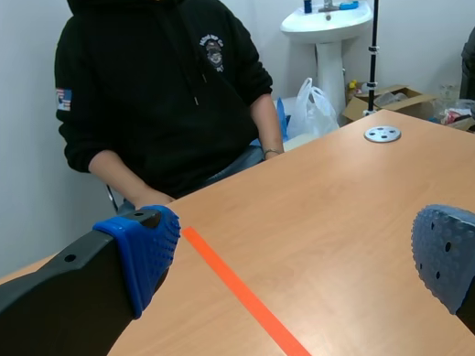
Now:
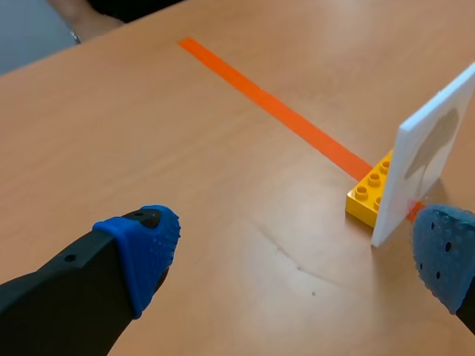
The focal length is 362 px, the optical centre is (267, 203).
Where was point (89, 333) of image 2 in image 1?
on the gripper
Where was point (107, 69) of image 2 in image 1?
hidden
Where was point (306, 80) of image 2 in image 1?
[273, 269]
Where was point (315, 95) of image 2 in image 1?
[278, 285]
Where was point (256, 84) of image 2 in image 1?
[235, 273]
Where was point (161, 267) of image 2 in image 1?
on the gripper
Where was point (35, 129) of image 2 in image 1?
hidden
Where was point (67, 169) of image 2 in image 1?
hidden
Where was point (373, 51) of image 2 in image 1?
[328, 244]
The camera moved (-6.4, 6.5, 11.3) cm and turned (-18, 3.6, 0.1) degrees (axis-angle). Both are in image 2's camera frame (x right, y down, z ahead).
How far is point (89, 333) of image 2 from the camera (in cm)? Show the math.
Same point in image 1: it moves with the camera, so can't triangulate
Depth ≈ 8.5 cm
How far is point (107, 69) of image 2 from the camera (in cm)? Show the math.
Same point in image 1: hidden, so can't triangulate
Depth ≈ 42.4 cm
